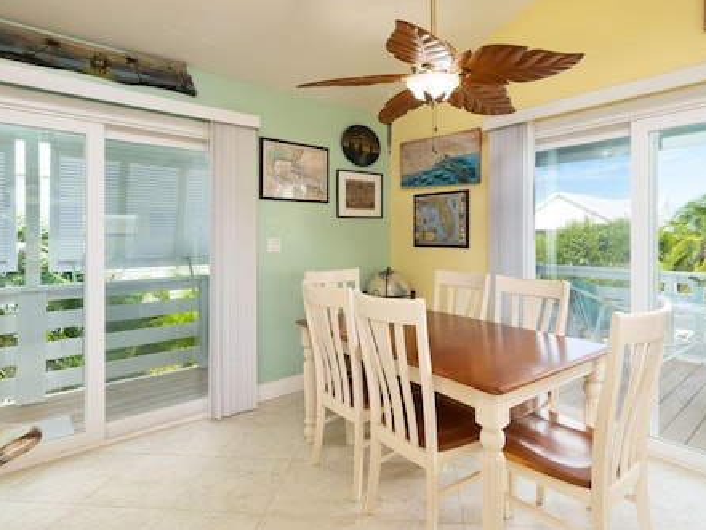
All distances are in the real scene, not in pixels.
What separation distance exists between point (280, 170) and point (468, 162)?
147 cm

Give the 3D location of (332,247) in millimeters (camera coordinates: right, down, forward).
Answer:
(-168, -167, 3566)

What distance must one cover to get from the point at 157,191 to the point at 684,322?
3.42 meters

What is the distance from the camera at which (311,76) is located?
3042 millimetres

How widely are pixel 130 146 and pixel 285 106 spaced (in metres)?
1.14

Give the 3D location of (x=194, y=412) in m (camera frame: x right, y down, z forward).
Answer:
(-1.09, 1.01, 3.01)

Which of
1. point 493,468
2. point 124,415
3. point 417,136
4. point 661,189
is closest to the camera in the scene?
point 493,468

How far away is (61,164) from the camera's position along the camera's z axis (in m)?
2.50

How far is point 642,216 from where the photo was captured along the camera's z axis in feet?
7.37

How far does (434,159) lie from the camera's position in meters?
3.33

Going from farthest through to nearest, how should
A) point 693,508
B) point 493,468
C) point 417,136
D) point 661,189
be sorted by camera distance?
point 417,136
point 661,189
point 693,508
point 493,468

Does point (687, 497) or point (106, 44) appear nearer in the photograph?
point (687, 497)

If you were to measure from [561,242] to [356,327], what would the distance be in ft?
5.67

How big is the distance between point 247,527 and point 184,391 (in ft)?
4.76

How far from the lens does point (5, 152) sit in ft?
7.73

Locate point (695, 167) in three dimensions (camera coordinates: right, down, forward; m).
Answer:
(1.89, -0.54, 2.07)

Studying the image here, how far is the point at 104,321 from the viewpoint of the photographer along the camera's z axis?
2.68 metres

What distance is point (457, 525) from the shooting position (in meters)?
1.83

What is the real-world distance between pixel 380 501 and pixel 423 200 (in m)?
2.29

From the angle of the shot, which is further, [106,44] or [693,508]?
[106,44]

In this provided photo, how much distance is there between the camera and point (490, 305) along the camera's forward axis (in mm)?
3099

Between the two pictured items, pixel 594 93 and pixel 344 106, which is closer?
pixel 594 93

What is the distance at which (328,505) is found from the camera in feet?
6.57
